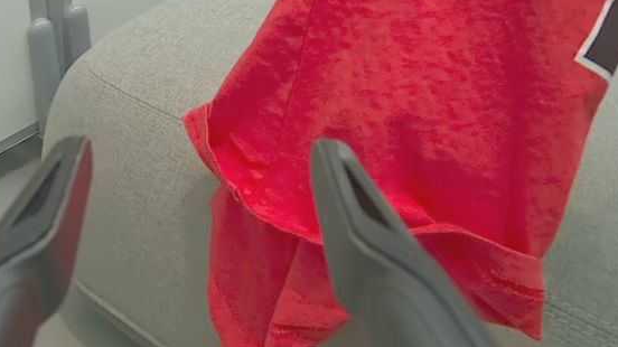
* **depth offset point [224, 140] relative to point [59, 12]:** -39.0 centimetres.
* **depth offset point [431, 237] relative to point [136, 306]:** -21.2 centimetres.
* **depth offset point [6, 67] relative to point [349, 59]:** 37.8 centimetres.
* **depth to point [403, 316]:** 7.6 centimetres.
